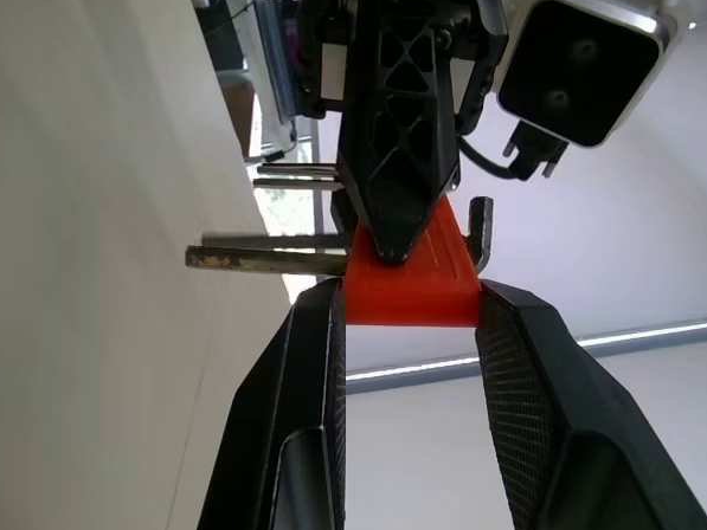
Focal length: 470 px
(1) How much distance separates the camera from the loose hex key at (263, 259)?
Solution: Roughly 0.121 meters.
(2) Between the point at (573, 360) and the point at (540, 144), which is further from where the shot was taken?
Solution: The point at (540, 144).
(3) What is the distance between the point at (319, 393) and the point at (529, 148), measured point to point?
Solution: Roughly 0.154 meters.
